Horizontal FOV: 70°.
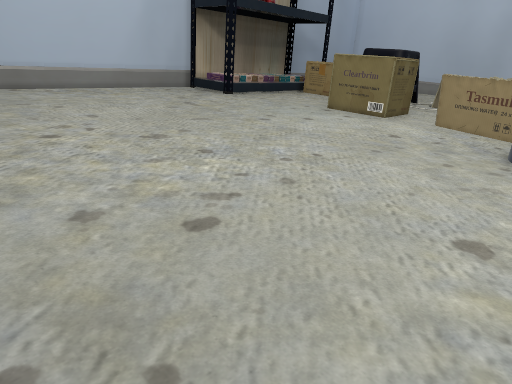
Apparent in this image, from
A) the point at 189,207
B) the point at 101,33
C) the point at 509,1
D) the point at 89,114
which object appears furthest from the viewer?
the point at 509,1

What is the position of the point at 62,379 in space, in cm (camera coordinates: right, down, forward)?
(-13.7, 13.2, 26.0)

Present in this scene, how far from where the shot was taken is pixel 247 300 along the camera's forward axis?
1.170 feet

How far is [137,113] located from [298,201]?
2.904 ft

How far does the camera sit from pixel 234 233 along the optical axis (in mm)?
486

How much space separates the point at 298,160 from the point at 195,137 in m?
0.312

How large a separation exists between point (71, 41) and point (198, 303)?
1.864 meters

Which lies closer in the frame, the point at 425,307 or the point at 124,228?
the point at 425,307

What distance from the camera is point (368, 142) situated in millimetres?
1092

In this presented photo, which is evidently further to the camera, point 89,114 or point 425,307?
point 89,114

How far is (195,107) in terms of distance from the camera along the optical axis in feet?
4.969

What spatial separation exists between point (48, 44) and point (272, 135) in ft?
4.287

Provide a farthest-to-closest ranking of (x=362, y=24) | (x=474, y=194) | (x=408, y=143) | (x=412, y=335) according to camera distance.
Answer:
(x=362, y=24)
(x=408, y=143)
(x=474, y=194)
(x=412, y=335)

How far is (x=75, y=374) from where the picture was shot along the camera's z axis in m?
0.264

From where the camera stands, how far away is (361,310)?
0.354 metres

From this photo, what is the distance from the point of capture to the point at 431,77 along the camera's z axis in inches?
120.42

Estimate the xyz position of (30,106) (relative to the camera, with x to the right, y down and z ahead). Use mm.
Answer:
(-783, -297, 1276)

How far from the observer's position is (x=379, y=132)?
4.136 feet

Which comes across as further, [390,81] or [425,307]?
[390,81]

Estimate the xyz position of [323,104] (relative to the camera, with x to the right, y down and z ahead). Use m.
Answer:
(0.352, -0.456, 1.917)

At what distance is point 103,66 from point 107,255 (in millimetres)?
1791

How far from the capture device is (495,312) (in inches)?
14.38

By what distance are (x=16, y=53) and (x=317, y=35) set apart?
2.237 meters
